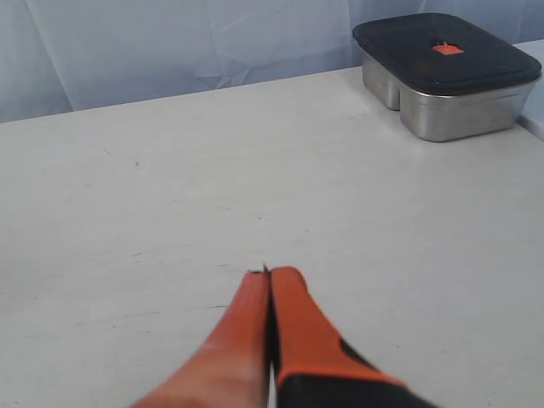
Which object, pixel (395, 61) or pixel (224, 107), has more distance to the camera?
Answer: That's pixel (224, 107).
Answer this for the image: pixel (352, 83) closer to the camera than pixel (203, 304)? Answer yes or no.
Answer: No.
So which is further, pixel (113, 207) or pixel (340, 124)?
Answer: Looks like pixel (340, 124).
